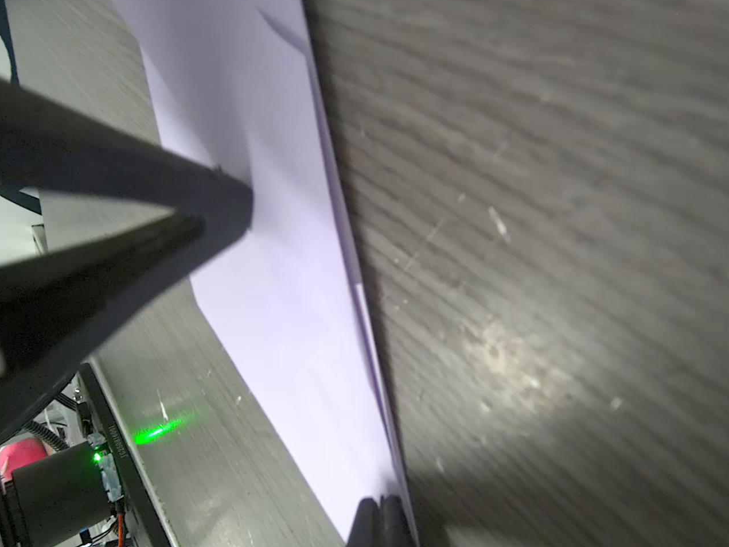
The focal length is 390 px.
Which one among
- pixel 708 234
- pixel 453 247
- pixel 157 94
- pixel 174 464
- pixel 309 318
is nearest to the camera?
pixel 708 234

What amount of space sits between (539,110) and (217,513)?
217 millimetres

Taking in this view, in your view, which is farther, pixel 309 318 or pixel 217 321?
pixel 217 321

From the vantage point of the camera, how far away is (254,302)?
0.122 m

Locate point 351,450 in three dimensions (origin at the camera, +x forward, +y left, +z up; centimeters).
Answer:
(9.9, 0.3, -4.4)

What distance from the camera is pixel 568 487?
60mm

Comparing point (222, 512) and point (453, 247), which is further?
point (222, 512)

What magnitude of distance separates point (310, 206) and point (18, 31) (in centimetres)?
38.0

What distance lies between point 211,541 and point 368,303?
196 millimetres

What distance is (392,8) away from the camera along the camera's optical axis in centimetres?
6.9

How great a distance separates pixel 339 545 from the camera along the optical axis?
115 millimetres

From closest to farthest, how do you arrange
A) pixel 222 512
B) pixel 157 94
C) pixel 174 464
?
pixel 157 94
pixel 222 512
pixel 174 464

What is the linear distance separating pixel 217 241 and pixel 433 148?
67 millimetres

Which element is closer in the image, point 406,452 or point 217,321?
point 406,452

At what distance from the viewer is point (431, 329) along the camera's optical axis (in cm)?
7.5

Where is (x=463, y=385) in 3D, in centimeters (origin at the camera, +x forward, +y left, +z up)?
(7.2, -1.9, -2.0)

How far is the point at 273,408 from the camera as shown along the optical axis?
0.418 feet

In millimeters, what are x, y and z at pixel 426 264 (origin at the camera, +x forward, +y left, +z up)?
(74, -12, 1)

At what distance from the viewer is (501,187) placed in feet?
0.198

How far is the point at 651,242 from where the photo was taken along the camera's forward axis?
4.7cm

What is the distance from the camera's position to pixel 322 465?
0.365 ft

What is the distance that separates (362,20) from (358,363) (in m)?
0.066

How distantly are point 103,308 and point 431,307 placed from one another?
7.4 centimetres
